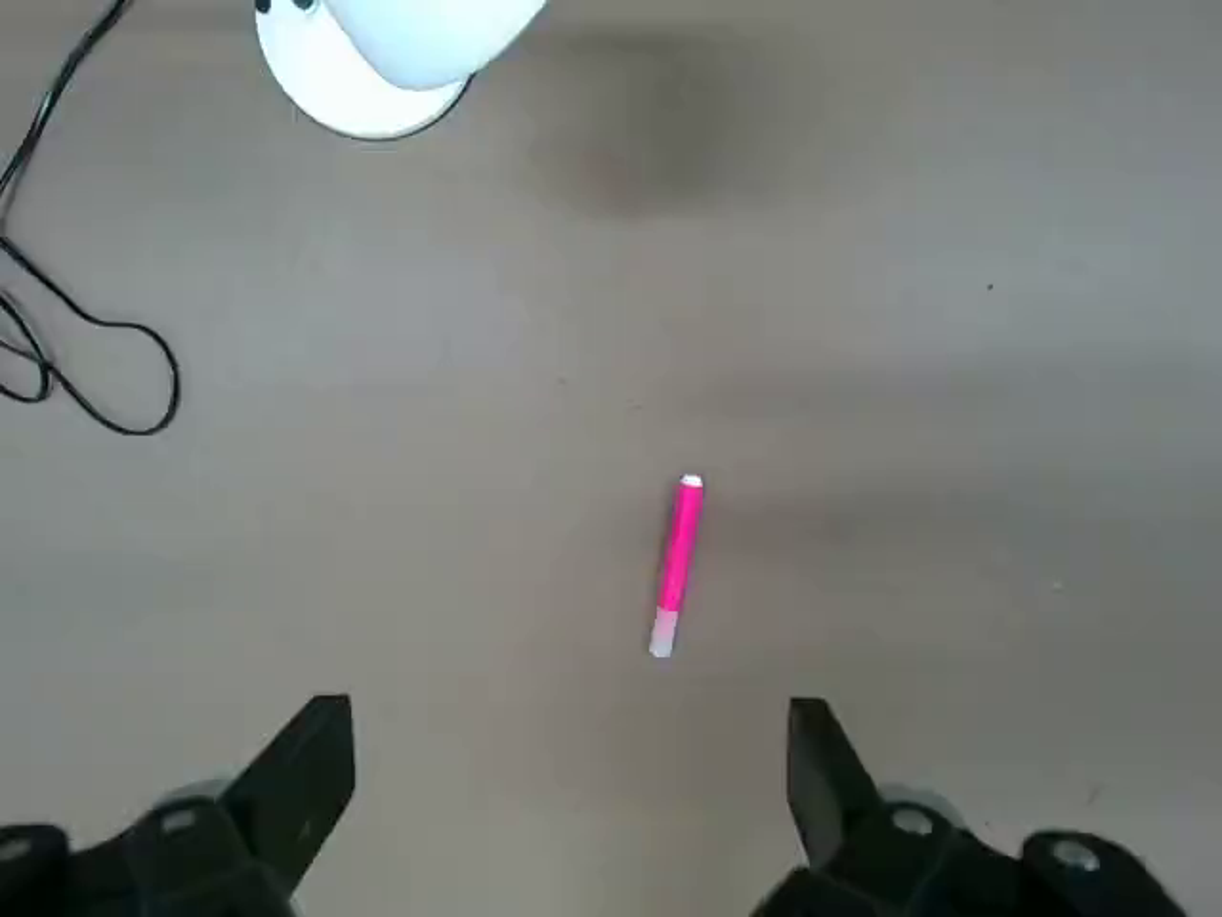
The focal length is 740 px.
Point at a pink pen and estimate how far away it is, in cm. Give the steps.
Location: (673, 566)
Opposite edges: (659, 658), (693, 474)
Apparent span = sqrt((693 - 659)^2 + (658 - 474)^2) = 187 px
Physical span: about 13.6 cm
Depth = focal length * physical span / apparent span = 740 * 13.6 / 187 = 53.8 cm
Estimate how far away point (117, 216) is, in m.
0.49
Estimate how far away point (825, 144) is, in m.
0.49
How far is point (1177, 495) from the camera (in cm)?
52.9
